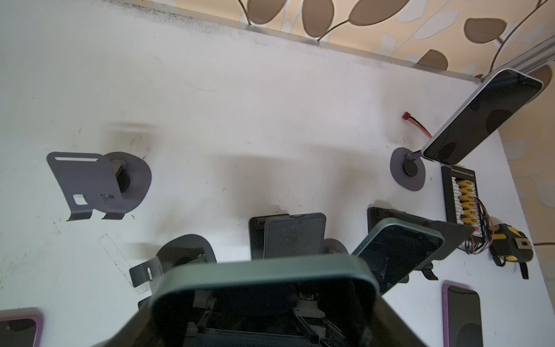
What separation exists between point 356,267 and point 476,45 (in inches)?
27.60

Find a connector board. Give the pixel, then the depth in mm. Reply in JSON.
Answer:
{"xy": [460, 194], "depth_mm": 442}

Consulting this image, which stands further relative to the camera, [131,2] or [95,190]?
[131,2]

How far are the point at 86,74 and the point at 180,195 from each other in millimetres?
236

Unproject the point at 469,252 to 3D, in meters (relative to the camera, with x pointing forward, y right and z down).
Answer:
(0.419, 0.365, 0.140)

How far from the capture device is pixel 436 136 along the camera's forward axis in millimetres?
351

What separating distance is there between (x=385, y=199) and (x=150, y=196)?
1.328ft

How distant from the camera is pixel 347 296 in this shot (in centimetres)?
7.8

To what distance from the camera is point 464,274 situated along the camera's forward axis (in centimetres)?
41.5

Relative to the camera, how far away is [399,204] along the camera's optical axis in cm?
41.4

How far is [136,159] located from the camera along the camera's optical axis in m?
0.308

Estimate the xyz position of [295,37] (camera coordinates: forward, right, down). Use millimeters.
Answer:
(463, 39, -284)

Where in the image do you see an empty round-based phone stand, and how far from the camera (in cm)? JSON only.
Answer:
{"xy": [180, 256], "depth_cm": 29.3}

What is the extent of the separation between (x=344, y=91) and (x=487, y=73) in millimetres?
473

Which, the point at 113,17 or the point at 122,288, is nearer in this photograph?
the point at 122,288

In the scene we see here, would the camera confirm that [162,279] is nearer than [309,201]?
Yes

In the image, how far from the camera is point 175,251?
0.962ft

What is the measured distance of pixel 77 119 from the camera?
0.982ft

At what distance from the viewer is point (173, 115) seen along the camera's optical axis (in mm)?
339
